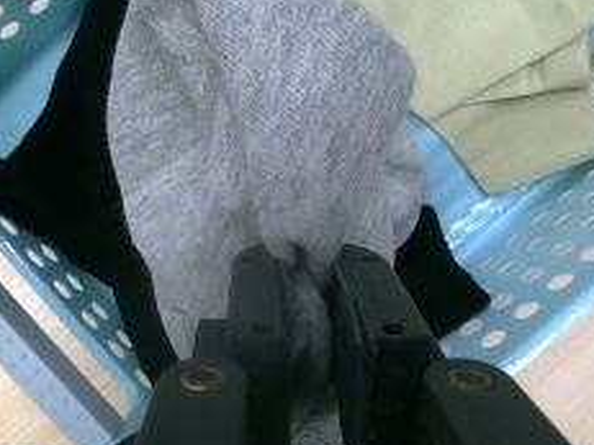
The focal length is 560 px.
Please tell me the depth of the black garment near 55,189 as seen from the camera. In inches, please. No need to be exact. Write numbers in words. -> eight inches
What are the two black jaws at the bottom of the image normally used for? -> Gripping and holding objects
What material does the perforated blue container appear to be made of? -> Plastic
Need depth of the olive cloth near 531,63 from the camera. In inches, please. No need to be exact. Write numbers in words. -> ten inches
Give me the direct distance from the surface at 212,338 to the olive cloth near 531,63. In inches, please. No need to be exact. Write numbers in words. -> eight inches
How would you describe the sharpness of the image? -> Slightly soft and low in resolution
